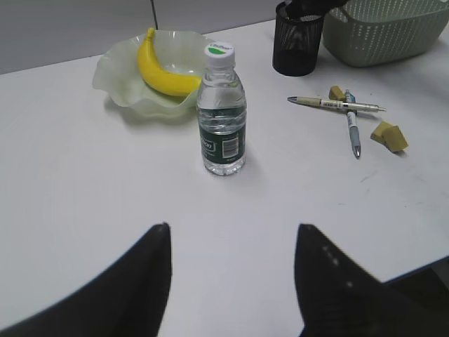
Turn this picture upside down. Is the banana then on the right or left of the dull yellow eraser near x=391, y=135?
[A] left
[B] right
B
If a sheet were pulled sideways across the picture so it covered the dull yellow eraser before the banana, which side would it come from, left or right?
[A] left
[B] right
B
